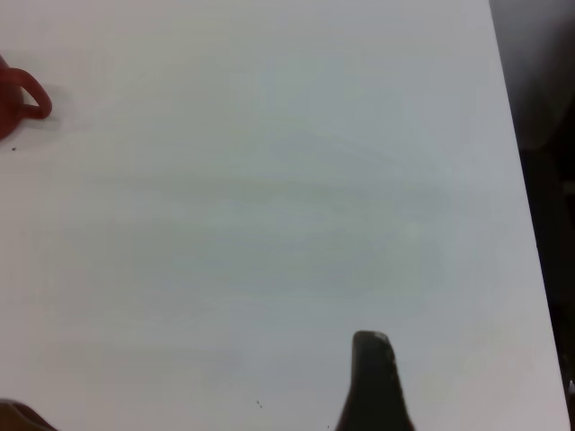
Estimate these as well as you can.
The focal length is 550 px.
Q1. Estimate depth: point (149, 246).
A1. 509 mm

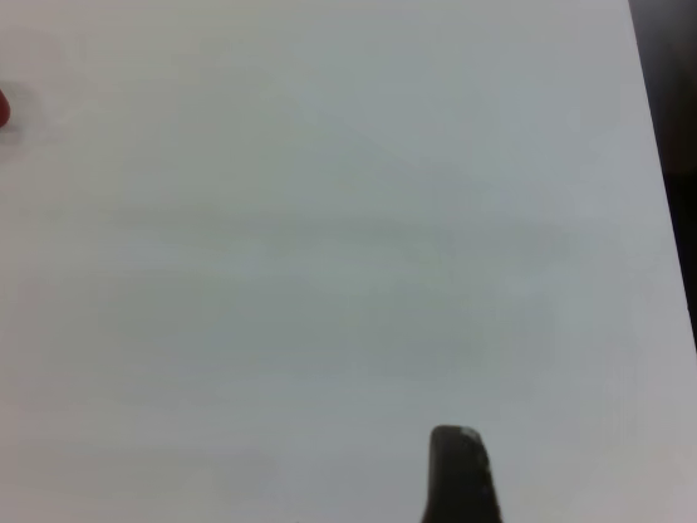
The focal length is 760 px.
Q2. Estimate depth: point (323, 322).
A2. 506 mm

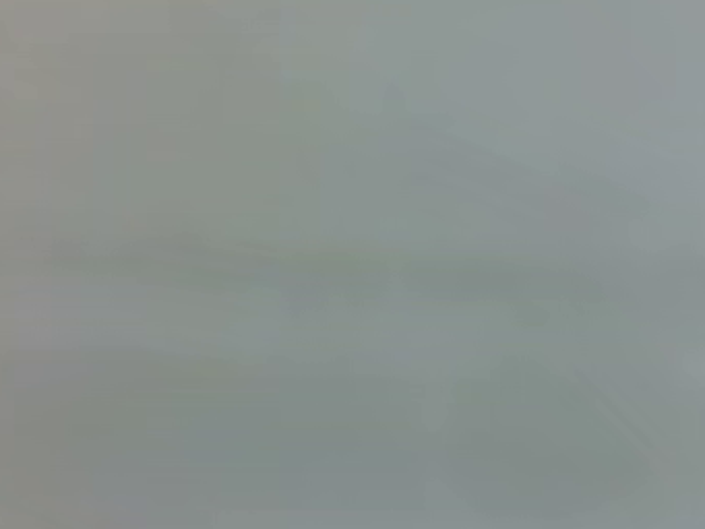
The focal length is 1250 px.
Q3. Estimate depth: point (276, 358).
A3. 521 mm

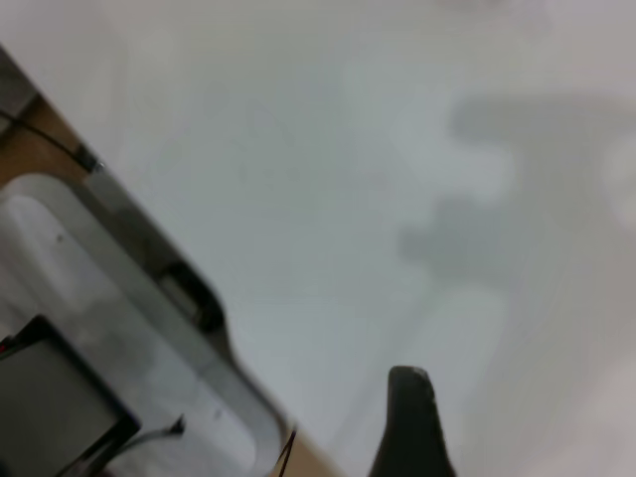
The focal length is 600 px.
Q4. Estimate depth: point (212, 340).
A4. 774 mm

